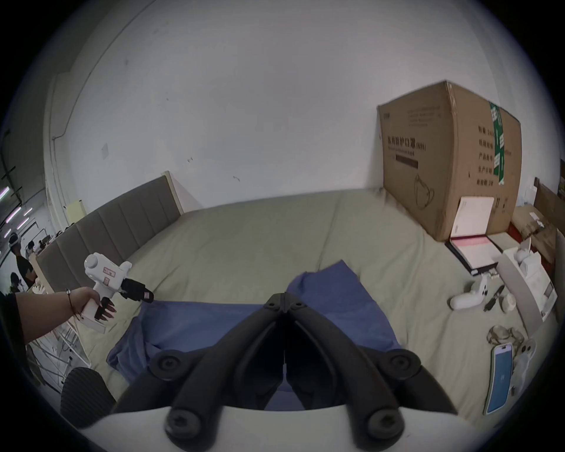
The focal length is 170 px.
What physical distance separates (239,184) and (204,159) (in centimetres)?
31.5

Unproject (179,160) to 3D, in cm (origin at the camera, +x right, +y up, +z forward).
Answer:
(-78.1, 50.1, 105.2)

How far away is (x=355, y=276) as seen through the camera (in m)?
0.364

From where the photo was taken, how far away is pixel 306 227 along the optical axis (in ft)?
2.074

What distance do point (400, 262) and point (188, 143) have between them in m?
1.351

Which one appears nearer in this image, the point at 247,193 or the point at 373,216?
the point at 373,216

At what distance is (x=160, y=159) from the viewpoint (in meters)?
1.066

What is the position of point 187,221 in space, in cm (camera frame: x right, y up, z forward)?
(-64.3, 3.4, 101.7)

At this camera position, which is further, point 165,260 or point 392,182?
point 392,182

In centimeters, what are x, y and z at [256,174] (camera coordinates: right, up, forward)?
(-16.3, 33.2, 102.3)

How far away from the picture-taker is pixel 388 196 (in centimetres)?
75.7

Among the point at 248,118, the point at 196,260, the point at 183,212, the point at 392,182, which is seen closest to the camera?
the point at 196,260

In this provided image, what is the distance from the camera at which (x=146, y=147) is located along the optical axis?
1.027m

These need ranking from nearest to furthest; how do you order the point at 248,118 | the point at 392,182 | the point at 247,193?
the point at 392,182
the point at 248,118
the point at 247,193

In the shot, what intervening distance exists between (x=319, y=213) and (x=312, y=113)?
0.585m

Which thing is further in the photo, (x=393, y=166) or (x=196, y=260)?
(x=393, y=166)

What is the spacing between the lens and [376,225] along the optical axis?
0.547 metres

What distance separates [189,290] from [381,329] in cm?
49.3

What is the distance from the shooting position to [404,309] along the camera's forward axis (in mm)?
255

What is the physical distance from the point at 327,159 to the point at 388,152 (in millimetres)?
357

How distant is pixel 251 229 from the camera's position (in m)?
0.708

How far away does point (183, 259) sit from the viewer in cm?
58.6

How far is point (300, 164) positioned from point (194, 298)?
0.869 meters
